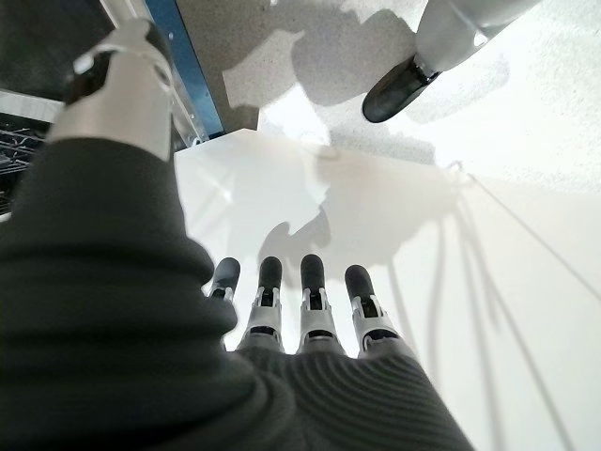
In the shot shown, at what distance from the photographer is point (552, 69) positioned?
1.522 ft

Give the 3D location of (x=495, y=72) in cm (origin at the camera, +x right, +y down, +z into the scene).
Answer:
(39.6, -28.1, 49.5)

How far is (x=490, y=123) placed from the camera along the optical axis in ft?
1.738

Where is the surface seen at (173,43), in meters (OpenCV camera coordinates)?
(-0.121, -0.216, 0.325)

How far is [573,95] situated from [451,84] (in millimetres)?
201

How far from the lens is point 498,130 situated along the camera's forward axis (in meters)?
0.529

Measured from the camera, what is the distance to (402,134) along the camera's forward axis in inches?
23.33

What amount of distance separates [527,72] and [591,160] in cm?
20.3

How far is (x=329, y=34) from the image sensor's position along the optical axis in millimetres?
544

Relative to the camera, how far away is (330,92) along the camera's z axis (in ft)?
1.971

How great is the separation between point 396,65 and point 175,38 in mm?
426

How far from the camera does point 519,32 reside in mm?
459

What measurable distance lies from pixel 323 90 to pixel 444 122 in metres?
0.255

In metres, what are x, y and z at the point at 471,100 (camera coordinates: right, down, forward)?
(0.372, -0.244, 0.525)

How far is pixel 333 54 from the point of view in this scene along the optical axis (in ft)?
1.852

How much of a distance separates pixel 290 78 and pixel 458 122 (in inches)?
13.97

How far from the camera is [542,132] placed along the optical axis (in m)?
0.506

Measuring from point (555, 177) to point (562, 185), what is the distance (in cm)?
2.3
